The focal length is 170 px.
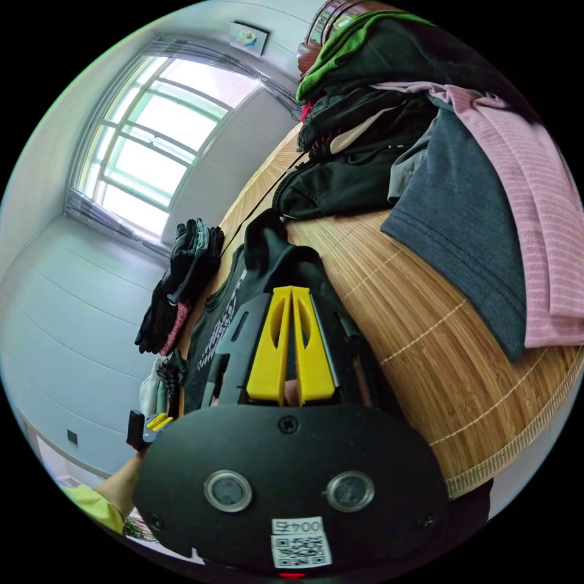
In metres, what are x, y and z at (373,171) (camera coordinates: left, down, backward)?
(-0.105, -0.169, -0.178)

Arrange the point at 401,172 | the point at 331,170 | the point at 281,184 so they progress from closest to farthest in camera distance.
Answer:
the point at 401,172, the point at 331,170, the point at 281,184

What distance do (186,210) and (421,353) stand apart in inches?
105.73

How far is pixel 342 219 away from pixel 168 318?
3.318ft

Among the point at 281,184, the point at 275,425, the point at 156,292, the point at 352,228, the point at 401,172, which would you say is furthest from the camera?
the point at 156,292

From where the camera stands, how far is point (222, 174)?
1.721m

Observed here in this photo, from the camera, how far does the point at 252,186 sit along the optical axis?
1008 millimetres

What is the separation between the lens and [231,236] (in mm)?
752

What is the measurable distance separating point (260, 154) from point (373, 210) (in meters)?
2.301

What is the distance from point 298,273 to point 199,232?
2.667 feet

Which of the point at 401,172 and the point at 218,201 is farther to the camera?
the point at 218,201

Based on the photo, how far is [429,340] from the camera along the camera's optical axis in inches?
3.85

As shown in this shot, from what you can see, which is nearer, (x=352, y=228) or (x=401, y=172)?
(x=401, y=172)

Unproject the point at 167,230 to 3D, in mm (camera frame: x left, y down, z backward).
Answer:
(1845, -987, -1981)

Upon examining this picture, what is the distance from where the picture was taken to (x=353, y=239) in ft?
0.637

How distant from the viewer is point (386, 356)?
11.9 cm

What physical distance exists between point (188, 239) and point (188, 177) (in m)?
1.724

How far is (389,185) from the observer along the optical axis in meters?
0.147

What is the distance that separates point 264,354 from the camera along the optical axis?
7.4 cm

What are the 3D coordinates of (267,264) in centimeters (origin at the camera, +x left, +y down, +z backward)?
(4.8, -6.2, -30.1)

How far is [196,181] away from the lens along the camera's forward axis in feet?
5.513

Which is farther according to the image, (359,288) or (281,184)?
(281,184)

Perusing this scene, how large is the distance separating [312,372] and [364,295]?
113 mm
